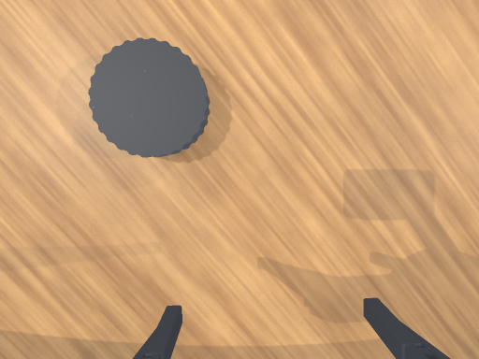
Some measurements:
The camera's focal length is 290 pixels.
> Robot, how far are your fingertips from the cap in metres?
approximately 0.116 metres
> What is the forward (approach-axis) distance from the jaw tips to the surface at (297, 185) in metres?
approximately 0.088 metres
> Distance between end-effector fingertips and the surface at (83, 22) in metres?
approximately 0.187 metres
> sideways + vertical offset from gripper axis to the surface at (274, 65)
Answer in metres.
right 0.010 metres, then up 0.110 metres
> Would you say the surface at (297, 185) is left or right of the gripper?
right
> up or down, tool frame, gripper line to the surface at (297, 185), how far
Answer in metres.
up 0.035 metres
> Say the depth of the surface at (274, 65). Answer in metres.
approximately 0.180 metres
